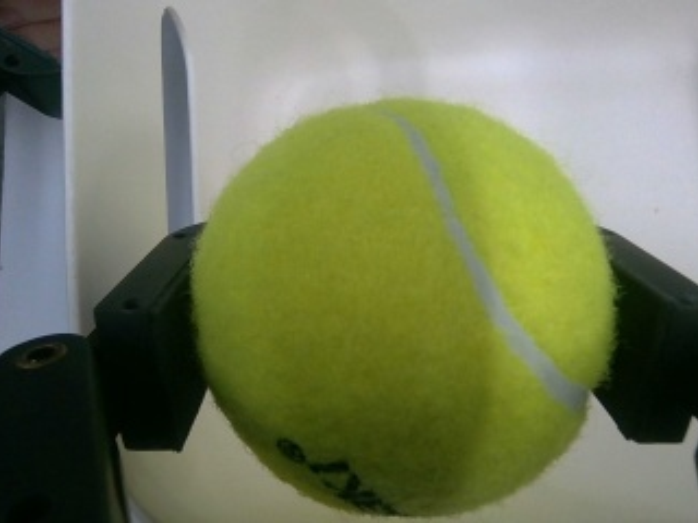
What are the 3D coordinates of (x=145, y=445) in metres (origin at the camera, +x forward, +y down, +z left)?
(0.077, 0.030, 0.033)

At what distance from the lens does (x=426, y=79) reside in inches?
9.18

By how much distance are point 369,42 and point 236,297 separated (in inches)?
7.59

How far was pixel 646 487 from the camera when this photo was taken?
0.211 metres

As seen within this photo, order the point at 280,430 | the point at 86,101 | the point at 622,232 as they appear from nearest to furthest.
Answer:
the point at 280,430 < the point at 86,101 < the point at 622,232

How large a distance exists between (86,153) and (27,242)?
18.4cm

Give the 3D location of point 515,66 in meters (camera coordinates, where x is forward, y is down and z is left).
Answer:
(0.234, -0.097, -0.083)

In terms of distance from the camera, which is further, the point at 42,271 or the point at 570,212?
the point at 42,271

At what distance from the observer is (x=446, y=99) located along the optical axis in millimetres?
231

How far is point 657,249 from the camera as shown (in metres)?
0.222

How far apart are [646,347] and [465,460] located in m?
0.039

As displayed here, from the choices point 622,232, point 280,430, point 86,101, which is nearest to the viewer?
point 280,430

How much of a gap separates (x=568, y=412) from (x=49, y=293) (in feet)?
0.786

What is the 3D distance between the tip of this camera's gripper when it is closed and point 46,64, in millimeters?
105

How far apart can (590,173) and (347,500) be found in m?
0.213

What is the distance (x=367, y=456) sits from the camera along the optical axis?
0.061m

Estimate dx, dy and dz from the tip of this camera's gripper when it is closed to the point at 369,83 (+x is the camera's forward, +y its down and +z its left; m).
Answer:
(0.120, -0.096, -0.001)

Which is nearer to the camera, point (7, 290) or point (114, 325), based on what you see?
point (114, 325)

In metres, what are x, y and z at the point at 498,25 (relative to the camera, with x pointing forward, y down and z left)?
(0.225, -0.113, -0.071)

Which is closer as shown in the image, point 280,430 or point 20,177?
point 280,430

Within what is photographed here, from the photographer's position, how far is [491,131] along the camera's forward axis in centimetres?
7.1

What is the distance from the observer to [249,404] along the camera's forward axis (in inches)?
2.60

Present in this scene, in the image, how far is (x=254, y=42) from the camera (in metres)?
0.203

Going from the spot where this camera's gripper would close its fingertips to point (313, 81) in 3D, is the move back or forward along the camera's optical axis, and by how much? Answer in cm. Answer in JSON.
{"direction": "forward", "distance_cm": 11.6}

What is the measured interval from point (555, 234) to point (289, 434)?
0.046m

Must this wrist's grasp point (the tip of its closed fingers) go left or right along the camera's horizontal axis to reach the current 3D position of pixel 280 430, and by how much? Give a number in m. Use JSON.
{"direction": "left", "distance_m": 0.019}

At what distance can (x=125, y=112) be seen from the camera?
104 mm
